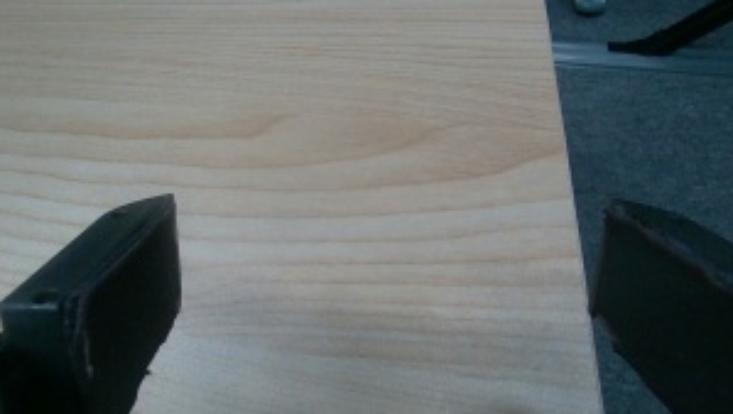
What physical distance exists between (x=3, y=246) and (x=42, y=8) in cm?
14.8

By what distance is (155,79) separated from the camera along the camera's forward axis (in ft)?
0.661

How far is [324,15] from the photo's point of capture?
0.228m

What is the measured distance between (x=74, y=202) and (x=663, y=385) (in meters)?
0.159

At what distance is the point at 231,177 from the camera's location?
0.166 m

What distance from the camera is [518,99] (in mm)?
188

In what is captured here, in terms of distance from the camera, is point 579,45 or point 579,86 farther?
point 579,45

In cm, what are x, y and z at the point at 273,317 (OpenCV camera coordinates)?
(-2.4, 2.8, 13.3)

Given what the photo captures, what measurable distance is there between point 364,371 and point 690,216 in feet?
3.206

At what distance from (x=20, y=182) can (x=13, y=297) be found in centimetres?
12.7

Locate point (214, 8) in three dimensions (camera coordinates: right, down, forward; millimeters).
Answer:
(-69, -90, 235)

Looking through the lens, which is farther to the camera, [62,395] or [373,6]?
[373,6]

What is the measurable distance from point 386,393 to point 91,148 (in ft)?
0.423

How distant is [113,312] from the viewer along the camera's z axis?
0.232 feet

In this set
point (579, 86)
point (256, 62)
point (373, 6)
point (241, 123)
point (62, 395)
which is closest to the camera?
point (62, 395)

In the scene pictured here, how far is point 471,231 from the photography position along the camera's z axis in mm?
151

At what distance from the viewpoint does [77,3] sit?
0.243m

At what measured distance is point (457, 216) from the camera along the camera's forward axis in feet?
0.505

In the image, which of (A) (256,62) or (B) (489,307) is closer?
(B) (489,307)

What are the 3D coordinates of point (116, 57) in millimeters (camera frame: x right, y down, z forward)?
(-103, -62, 212)

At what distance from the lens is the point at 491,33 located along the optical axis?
21.6 cm

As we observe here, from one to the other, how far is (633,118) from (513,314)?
1.103 meters

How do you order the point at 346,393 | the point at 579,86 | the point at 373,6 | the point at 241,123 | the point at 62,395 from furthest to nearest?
the point at 579,86 → the point at 373,6 → the point at 241,123 → the point at 346,393 → the point at 62,395
